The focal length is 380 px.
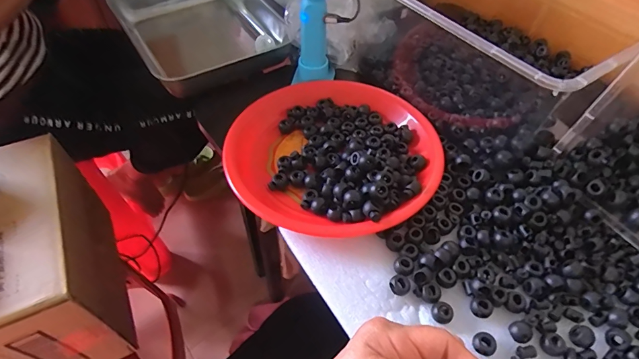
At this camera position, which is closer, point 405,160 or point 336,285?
point 336,285

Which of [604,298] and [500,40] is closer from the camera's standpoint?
[604,298]

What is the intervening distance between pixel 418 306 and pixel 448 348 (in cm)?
7.7

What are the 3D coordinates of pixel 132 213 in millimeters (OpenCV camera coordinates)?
(-473, 86, 969)

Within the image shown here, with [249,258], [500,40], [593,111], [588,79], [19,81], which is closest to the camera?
[588,79]

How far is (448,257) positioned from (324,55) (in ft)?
0.959

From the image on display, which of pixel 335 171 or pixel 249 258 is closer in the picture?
pixel 335 171

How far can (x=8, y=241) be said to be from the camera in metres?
0.444

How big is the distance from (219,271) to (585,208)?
0.946m

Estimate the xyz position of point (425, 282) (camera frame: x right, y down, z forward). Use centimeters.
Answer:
(9.2, 8.9, 33.3)

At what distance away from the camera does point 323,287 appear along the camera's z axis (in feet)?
1.122

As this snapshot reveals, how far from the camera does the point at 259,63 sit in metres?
0.515

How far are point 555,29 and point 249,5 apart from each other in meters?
0.469

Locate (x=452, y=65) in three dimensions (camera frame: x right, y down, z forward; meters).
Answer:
(0.174, -0.149, 0.501)

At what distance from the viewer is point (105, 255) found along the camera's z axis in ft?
1.993

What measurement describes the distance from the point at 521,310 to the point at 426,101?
260mm

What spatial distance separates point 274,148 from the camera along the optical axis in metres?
0.444

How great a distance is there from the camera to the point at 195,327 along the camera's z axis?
104.6cm

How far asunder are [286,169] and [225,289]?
0.793 metres

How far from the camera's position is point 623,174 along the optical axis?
1.305 feet

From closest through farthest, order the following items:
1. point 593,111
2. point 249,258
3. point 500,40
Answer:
point 593,111 → point 500,40 → point 249,258

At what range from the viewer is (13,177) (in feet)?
1.645

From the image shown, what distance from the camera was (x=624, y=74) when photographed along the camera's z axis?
13.45 inches
